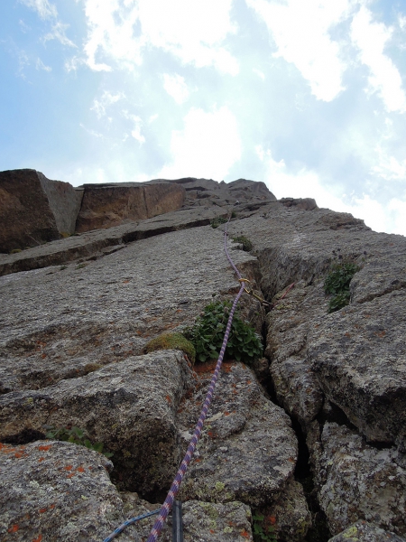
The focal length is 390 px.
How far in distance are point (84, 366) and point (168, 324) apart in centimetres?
184

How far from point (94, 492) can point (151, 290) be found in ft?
20.7

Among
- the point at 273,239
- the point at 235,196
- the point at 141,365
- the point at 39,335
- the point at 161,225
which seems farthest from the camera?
the point at 235,196

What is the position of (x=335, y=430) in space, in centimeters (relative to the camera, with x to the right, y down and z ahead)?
(152, 183, 457)

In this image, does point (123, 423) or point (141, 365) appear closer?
point (123, 423)

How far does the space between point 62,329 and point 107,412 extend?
363cm

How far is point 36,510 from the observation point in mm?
3367

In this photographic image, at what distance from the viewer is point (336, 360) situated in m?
4.84

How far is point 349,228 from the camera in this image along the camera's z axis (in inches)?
541

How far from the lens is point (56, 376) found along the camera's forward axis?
6.20 m

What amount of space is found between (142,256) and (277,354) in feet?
30.6

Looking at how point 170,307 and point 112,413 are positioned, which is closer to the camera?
point 112,413

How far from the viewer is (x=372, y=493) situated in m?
3.68

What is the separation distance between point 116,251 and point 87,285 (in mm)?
6661

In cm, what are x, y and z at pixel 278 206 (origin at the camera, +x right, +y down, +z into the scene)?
(455, -390, 2387)

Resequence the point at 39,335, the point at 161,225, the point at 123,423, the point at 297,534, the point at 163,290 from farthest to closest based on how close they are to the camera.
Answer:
the point at 161,225 → the point at 163,290 → the point at 39,335 → the point at 123,423 → the point at 297,534

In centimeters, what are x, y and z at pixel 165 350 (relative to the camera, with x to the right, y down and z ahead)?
(-60, 127, 624)

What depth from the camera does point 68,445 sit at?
4.26m

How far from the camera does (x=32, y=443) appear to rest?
4.40m

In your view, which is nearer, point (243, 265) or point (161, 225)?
point (243, 265)

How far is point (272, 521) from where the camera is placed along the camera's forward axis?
3917 mm

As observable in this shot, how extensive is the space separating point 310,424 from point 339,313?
1.94m

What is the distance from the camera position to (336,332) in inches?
219
